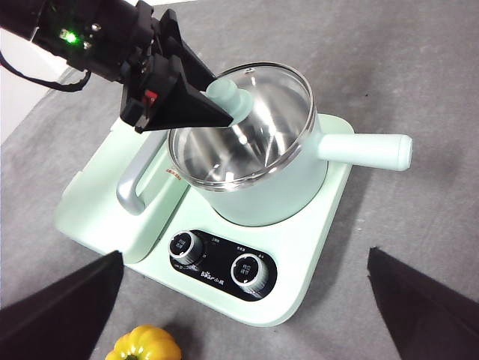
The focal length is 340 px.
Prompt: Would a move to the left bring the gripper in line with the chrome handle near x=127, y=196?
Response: yes

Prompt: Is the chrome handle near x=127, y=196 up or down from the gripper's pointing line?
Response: Down.

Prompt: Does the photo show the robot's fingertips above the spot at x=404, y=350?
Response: Yes.

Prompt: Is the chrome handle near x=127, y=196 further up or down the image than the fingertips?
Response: Up.

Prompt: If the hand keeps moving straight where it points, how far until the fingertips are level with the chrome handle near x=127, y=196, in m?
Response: Approximately 0.25 m.

